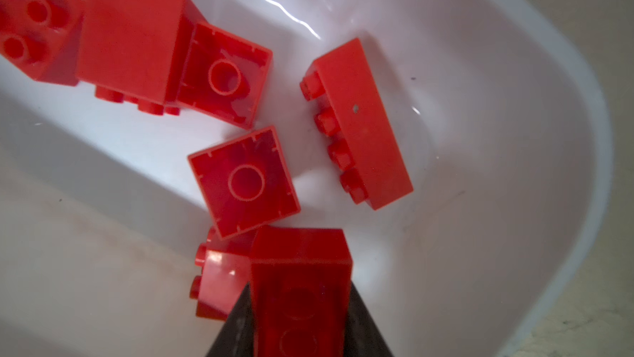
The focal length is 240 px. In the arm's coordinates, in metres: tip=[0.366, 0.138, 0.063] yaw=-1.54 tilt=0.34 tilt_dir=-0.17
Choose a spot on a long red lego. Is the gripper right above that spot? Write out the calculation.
Long red lego: pixel (299, 283)
Going straight down, the gripper lands at: (295, 297)
Offset right in the image ≈ 0.001 m
Offset up in the image ≈ 0.018 m
Image right, in the arm's axes = (cos(yaw), sin(yaw)) = (cos(-1.54), sin(-1.54)) = (0.031, -1.000)
Image up, in the arm's axes = (-sin(yaw), cos(yaw)) = (1.000, 0.031)
Move = offset right × image right + offset up × image up = 0.001 × (0.031, -1.000) + 0.018 × (1.000, 0.031) = (0.018, 0.000) m
New position = tip + move = (0.366, 0.138) + (0.018, 0.000) = (0.384, 0.138) m
Length of the move = √(0.018² + 0.000²) = 0.018 m
Lined up (within 0.02 m)? 0.018 < 0.02, so yes
